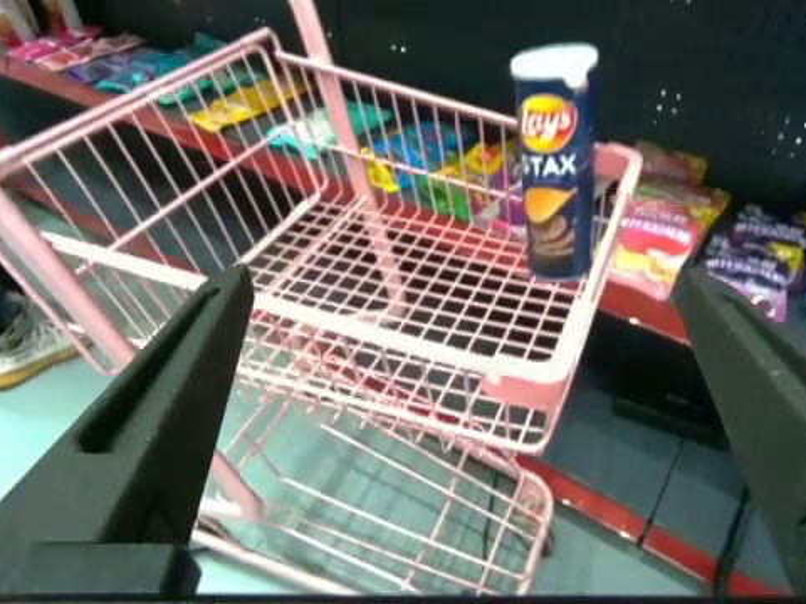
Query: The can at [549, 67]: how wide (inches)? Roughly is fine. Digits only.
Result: 2
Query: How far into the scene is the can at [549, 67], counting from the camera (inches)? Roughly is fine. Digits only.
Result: 17
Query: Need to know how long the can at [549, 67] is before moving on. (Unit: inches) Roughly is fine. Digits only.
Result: 8
